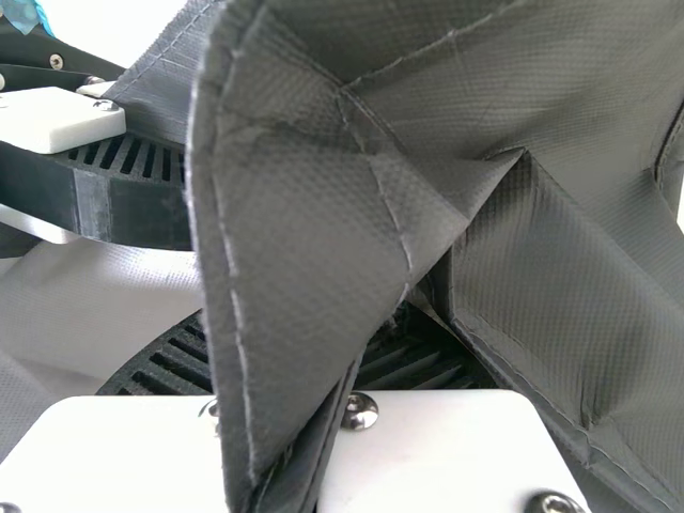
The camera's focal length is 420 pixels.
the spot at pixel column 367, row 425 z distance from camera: 0.067 metres
